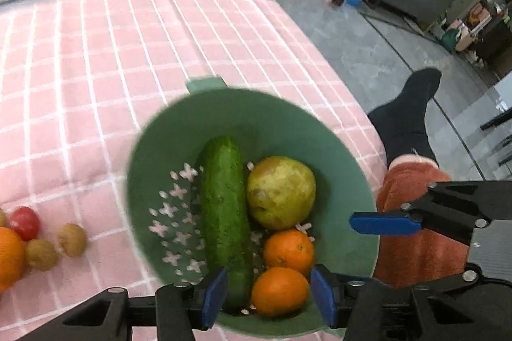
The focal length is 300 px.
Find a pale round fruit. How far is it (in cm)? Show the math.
Location: (281, 186)
Opposite edges: (281, 156), (281, 229)
Span in the image = 229 - 156 = 73 px
True span: about 6.2 cm
Depth = focal length * true span / span in the image = 300 * 6.2 / 73 = 25.5 cm
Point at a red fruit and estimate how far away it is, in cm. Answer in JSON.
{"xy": [23, 220], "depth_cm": 17.2}
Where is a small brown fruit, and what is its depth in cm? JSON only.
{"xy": [72, 237], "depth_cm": 18.8}
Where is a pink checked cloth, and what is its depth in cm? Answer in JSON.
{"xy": [52, 88], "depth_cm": 24.7}
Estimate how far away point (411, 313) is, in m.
0.086
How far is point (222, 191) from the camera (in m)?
0.237
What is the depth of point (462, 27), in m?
2.594
